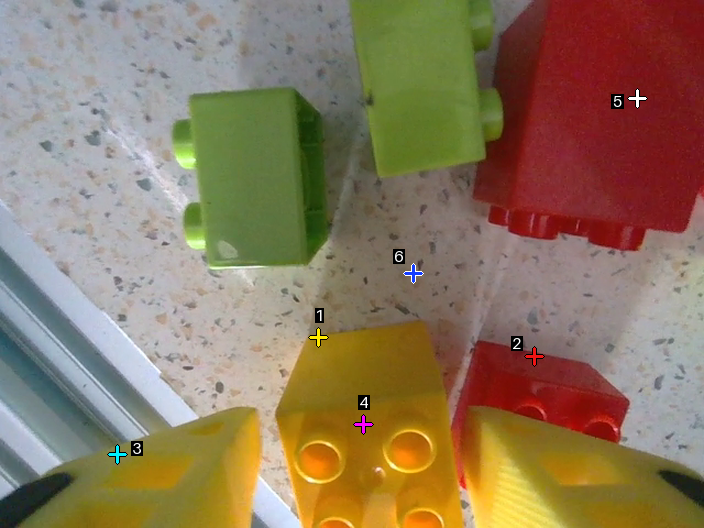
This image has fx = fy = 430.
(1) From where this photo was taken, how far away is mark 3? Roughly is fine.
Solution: Roughly 7 cm from the viewpoint.
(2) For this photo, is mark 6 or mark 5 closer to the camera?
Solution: Mark 5 is the nearer one.
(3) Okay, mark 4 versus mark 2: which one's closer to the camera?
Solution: Mark 4.
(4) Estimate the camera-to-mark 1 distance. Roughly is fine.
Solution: The camera is 11 cm from mark 1.
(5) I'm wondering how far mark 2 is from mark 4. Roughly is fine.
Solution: Around 6 cm.
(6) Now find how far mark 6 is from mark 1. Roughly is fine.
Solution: Approximately 3 cm.
